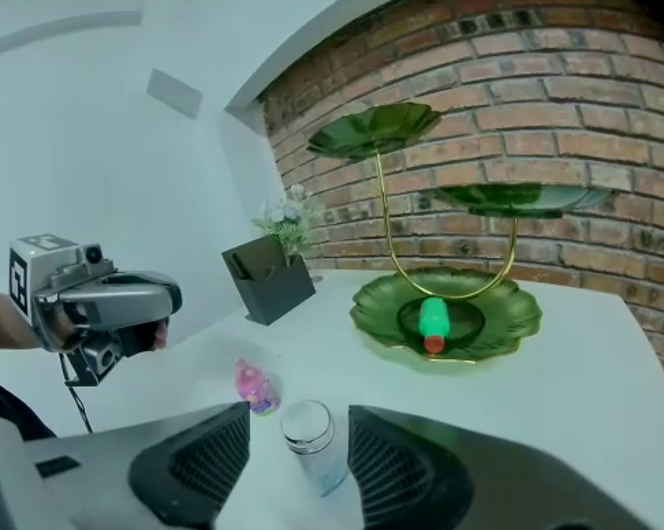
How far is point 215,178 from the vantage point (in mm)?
649

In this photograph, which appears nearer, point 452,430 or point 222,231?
point 452,430

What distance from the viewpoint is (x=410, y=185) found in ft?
1.771

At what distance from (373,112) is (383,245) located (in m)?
0.486

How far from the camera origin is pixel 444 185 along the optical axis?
489mm

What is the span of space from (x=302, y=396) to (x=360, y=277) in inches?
14.39

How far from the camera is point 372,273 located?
54.3 cm

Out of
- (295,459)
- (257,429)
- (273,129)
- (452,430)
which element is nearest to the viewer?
(452,430)

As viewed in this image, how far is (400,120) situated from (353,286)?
353mm

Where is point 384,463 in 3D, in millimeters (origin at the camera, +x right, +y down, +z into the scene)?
(24, 76, 59)

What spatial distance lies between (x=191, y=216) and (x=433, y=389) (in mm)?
797

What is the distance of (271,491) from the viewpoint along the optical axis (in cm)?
10.2

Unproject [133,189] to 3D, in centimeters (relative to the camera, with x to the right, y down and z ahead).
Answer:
(-64.3, -28.8, 50.2)

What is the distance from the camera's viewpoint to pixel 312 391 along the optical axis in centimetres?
20.9

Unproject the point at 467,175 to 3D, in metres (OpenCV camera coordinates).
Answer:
(0.320, -0.216, 0.449)

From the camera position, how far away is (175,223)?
59.2 cm

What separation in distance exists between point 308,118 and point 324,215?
1.095ft

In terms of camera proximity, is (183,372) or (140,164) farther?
(140,164)

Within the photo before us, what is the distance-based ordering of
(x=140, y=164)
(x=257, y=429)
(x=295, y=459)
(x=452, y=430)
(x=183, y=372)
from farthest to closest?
(x=140, y=164) → (x=183, y=372) → (x=257, y=429) → (x=295, y=459) → (x=452, y=430)

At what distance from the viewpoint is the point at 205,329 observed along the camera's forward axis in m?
0.421

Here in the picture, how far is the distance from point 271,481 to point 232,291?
70.2cm

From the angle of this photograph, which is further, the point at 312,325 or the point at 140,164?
the point at 140,164

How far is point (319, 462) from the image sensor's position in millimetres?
128
